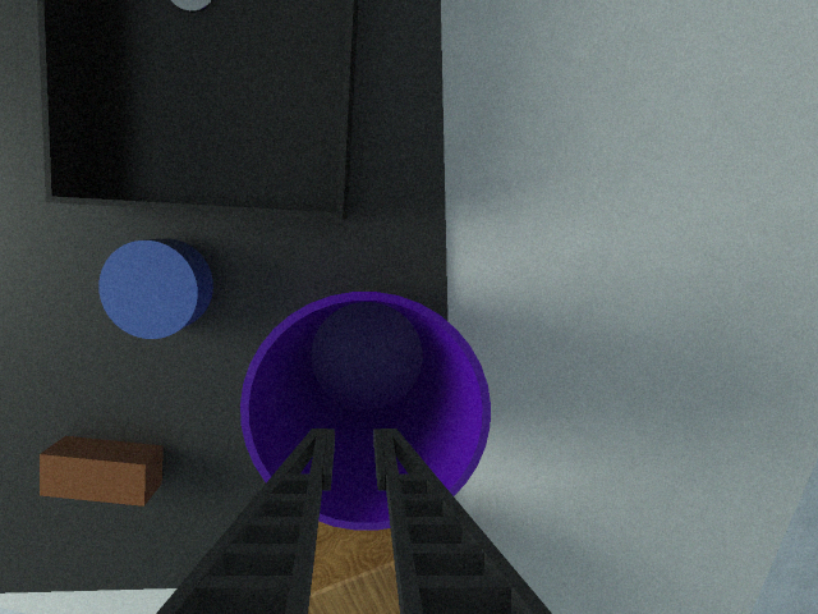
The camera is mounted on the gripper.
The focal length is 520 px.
(1) Distance from the end of the fingers to the block at [101, 471], please. In m, please. A rough figure will do.
Solution: 0.17 meters
(2) How far are the gripper fingertips from the cup? In m, please. A rough figure will do.
Solution: 0.11 meters
(3) How far above or below the gripper's pointing line does the spot at [731, 118] sit in the in-hand camera? In m, please. A rough figure will do.
Solution: up by 0.11 meters
(4) From the end effector's own viewpoint, up or down to point at the spot at [570, 613]?
Solution: down
(5) What's the lateral misalignment of the cylinder relative to the jaws? In m, please. A rough figure will do.
Solution: left by 0.09 meters
(6) Looking at the image, does the tray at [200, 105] sit to the right of the end effector? Write 1 for yes and 0 for no.
Solution: 0
